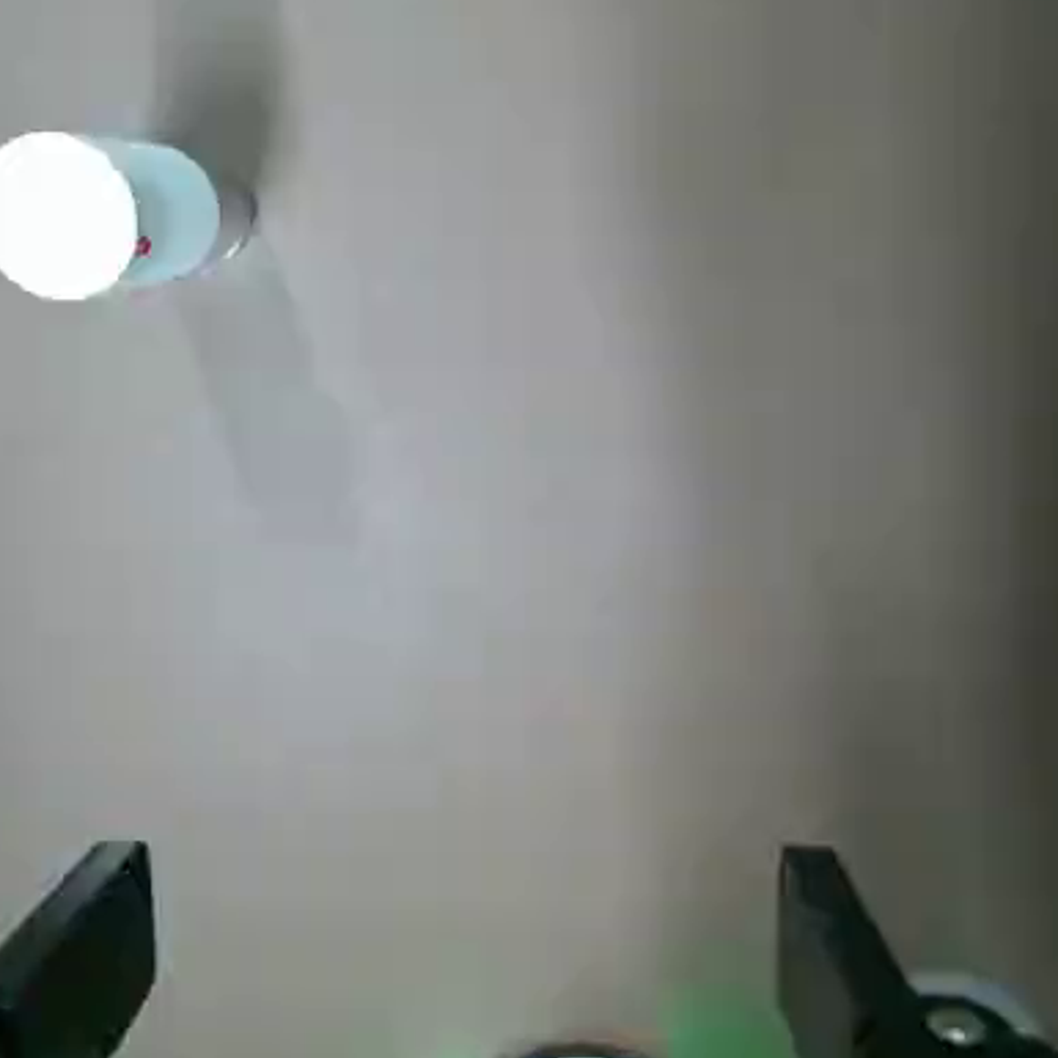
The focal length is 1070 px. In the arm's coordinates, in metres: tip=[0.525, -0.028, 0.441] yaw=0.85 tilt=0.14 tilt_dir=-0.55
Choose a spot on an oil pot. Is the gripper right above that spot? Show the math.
Oil pot: at (59, 218)
Spot straight below the gripper: (508, 398)
Error right in the image ≈ -0.159 m
Error up in the image ≈ 0.096 m
Image right, in the arm's axes = (cos(yaw), sin(yaw)) = (cos(0.85), sin(0.85)) = (0.660, 0.751)
Image up, in the arm's axes = (-sin(yaw), cos(yaw)) = (-0.751, 0.660)
Move = error right × image right + error up × image up = -0.159 × (0.660, 0.751) + 0.096 × (-0.751, 0.660) = (-0.177, -0.056) m
Goal = tip + move = (0.525, -0.028) + (-0.177, -0.056) = (0.348, -0.084) m
Distance to move = √((-0.177)² + (-0.056)²) = 0.186 m
Lined up (within 0.02 m)? 0.186 ≥ 0.02, so no
